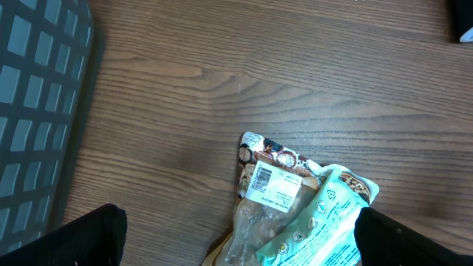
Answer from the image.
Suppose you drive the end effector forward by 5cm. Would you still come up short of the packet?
yes

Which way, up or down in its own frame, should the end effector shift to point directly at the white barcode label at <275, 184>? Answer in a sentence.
The gripper should go down.

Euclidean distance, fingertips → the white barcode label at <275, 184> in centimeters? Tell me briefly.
About 15.1cm.

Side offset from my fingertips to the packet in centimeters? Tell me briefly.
About 6.4cm to the right.

